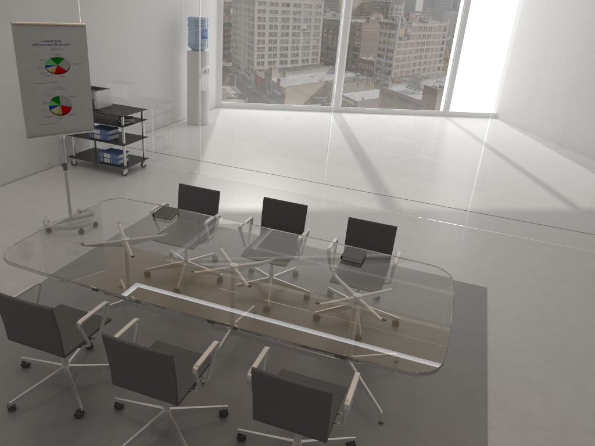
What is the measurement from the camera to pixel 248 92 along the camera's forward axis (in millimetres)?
6786

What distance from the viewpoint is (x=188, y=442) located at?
3103 millimetres

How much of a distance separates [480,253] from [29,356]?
4570 mm

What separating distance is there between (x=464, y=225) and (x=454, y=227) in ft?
0.55

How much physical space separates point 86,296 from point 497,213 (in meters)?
4.73

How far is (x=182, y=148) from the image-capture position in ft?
24.4

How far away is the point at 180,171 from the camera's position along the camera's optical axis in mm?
7552

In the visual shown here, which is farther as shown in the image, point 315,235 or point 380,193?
point 380,193

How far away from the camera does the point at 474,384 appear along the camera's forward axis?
12.4ft

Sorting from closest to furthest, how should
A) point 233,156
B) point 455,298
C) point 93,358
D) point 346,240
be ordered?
1. point 93,358
2. point 346,240
3. point 455,298
4. point 233,156

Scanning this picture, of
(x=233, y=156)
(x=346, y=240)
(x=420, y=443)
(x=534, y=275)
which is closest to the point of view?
(x=420, y=443)

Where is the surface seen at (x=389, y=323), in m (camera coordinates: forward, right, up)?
(3.15, 0.56, -0.62)

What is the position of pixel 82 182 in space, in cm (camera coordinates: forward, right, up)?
(684, -286, 54)

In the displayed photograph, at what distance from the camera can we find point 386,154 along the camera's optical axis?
21.3ft

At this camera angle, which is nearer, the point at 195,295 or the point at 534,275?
the point at 195,295

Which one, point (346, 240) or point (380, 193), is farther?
point (380, 193)

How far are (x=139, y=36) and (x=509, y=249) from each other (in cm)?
551

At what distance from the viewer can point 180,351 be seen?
3212 millimetres

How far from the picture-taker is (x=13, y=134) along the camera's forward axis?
6537 millimetres

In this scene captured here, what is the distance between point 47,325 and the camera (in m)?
2.96

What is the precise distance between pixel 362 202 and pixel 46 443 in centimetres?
475

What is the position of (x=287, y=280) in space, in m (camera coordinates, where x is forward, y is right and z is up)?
(3.53, -0.07, -0.39)

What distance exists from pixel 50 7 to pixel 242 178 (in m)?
3.30
